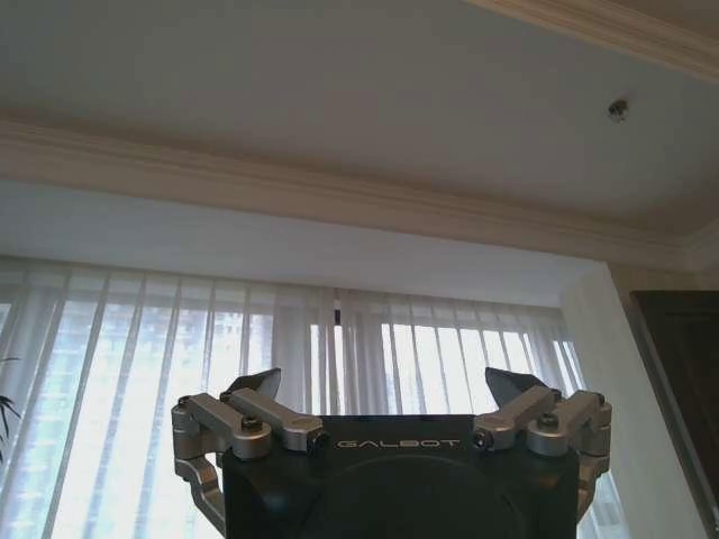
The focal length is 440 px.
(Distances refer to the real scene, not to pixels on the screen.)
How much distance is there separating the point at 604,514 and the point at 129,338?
3004mm

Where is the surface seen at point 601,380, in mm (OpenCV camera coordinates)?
(1330, 589, 2435)

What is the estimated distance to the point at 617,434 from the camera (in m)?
2.226

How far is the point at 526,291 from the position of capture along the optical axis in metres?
2.821

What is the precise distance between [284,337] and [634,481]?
1.977 meters

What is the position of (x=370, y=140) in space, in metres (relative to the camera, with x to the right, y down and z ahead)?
(0.036, -0.562, 1.867)

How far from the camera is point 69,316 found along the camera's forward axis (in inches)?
89.62

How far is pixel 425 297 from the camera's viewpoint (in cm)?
310.7

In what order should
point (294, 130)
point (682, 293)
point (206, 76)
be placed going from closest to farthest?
point (206, 76) < point (294, 130) < point (682, 293)

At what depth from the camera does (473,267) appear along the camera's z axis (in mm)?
2474

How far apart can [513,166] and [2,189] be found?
6.972 ft

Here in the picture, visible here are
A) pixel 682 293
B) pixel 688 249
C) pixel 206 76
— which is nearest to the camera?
pixel 206 76

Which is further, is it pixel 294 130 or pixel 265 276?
pixel 265 276

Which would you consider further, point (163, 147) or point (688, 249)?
point (688, 249)

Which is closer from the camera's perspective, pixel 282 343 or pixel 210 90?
pixel 210 90

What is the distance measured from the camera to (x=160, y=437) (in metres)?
2.139

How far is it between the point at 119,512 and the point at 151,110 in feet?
5.669

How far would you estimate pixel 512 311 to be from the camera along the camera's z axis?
3.301 meters

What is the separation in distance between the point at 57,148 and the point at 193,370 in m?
1.220

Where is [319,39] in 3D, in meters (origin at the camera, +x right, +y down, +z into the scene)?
(-0.136, -0.759, 1.428)

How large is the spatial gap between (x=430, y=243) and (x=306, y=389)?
42.72 inches

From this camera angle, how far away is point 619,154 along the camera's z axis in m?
2.036

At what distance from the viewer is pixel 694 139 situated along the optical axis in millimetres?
1968
